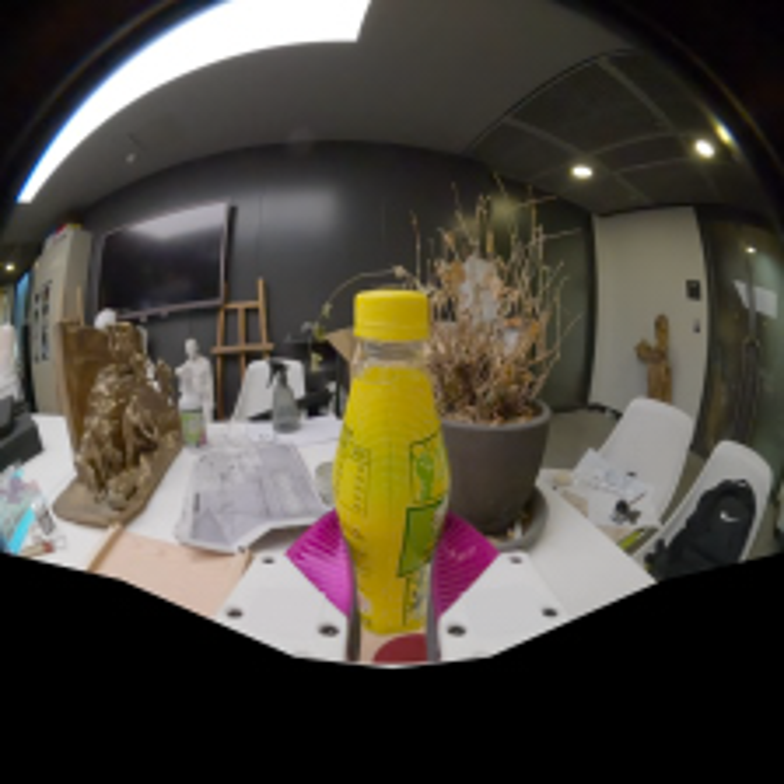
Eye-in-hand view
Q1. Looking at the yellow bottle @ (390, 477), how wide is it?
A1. That'd be about 4.0 cm.

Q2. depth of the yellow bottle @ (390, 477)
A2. The depth is 10.3 cm.

